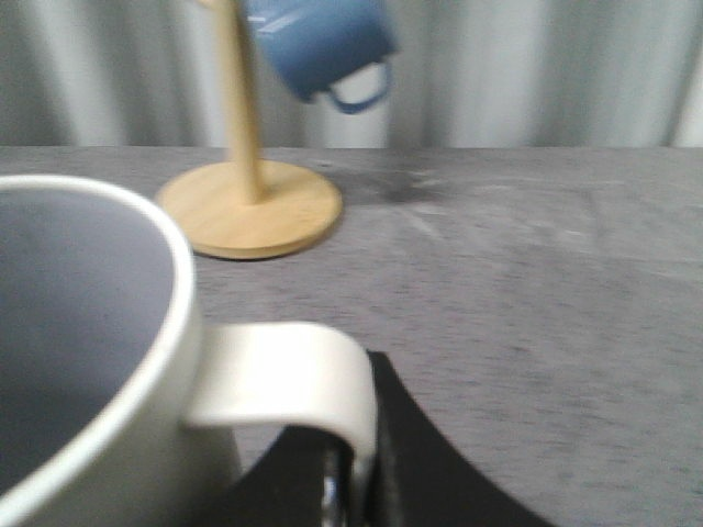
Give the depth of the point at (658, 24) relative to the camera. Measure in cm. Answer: 46.7
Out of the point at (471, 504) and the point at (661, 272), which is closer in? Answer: point at (471, 504)
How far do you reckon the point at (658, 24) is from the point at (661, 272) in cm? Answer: 26.0
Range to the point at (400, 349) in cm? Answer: 27.2
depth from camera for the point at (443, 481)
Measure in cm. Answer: 6.9
